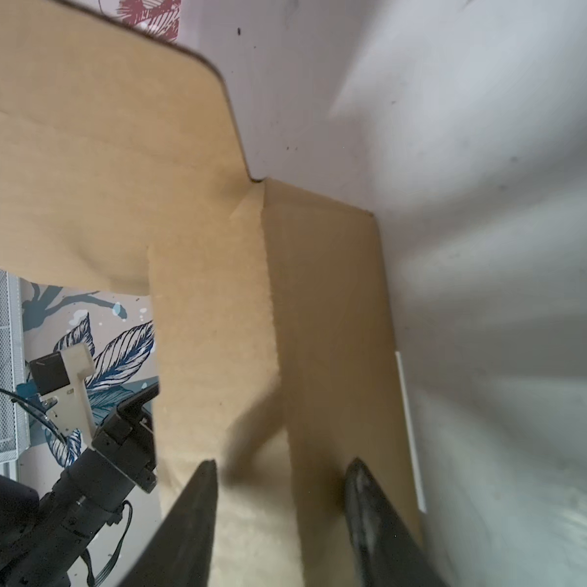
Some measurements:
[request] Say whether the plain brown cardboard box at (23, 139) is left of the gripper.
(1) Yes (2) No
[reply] 1
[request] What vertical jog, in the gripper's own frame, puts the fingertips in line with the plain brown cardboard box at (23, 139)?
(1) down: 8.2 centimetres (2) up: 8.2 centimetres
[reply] 2
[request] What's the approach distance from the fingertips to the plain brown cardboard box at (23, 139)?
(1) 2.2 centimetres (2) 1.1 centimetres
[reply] 1
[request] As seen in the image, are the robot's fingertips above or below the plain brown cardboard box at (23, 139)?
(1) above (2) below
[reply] 2
